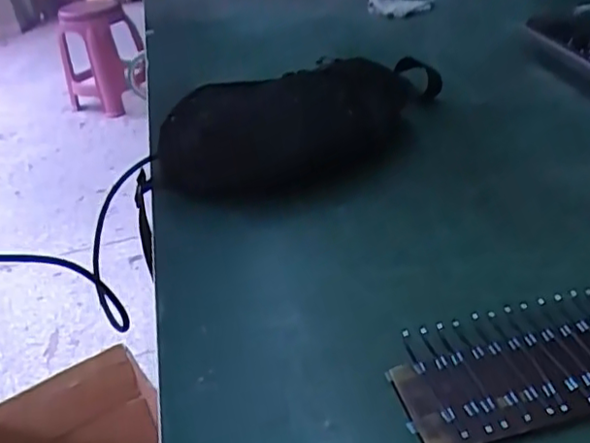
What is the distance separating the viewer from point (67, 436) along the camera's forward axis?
1.12 metres

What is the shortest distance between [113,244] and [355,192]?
148.9 cm

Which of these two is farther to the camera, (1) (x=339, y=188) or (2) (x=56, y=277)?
(2) (x=56, y=277)

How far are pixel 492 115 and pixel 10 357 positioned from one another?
135.9cm

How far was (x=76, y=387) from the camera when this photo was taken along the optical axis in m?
1.06

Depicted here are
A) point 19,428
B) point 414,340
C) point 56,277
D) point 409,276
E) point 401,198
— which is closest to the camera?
point 414,340

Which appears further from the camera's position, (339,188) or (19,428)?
(19,428)

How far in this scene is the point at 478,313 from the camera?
0.40 m

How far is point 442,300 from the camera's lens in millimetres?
411

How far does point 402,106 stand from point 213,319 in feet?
1.03

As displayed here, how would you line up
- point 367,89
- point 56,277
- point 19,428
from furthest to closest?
point 56,277 > point 19,428 > point 367,89

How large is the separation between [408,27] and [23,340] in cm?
123.5

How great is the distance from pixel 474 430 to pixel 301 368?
0.10m

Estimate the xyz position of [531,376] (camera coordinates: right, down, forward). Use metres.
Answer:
(0.134, 0.088, 0.350)

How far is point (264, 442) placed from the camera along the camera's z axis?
336 mm

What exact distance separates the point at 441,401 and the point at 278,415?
9.1cm

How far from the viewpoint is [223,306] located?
1.426ft

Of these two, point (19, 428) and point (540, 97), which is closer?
point (540, 97)

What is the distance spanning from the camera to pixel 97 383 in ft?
3.53

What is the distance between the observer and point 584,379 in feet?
1.13

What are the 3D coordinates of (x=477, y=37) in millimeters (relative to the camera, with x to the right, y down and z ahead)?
(263, -265, 886)

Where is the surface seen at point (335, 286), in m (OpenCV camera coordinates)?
(0.028, 0.046, 0.435)

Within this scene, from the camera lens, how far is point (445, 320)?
0.40 metres
